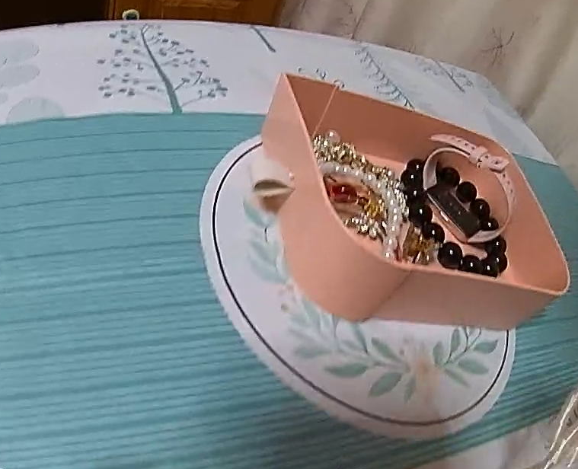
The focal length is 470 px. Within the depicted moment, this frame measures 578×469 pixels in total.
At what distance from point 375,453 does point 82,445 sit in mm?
125

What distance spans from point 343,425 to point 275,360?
0.042 meters

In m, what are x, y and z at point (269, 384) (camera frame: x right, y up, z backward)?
(-0.007, -0.063, -0.191)

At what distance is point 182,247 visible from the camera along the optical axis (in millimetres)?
220

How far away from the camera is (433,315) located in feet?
0.781

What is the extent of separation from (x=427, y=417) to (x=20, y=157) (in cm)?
25.0

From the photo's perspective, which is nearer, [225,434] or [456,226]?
[225,434]

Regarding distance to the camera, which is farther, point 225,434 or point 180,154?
point 180,154

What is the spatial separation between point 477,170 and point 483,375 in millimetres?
158

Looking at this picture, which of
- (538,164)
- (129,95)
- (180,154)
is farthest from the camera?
(538,164)

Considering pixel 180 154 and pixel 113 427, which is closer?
pixel 113 427

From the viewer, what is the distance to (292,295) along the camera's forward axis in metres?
0.224

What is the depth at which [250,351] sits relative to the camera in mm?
198

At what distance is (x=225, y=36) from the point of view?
1.215 ft

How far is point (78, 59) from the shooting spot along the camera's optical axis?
296 millimetres

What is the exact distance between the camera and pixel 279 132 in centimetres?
26.0

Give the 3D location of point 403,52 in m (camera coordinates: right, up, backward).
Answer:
(0.132, 0.201, -0.479)

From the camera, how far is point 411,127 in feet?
0.982

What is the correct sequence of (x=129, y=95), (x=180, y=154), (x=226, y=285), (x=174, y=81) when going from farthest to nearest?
(x=174, y=81), (x=129, y=95), (x=180, y=154), (x=226, y=285)

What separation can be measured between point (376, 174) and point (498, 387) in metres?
0.142

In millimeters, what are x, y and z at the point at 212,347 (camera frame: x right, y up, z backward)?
(-32, -48, -193)

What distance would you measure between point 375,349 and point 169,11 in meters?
0.860

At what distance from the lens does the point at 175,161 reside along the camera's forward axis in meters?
0.255
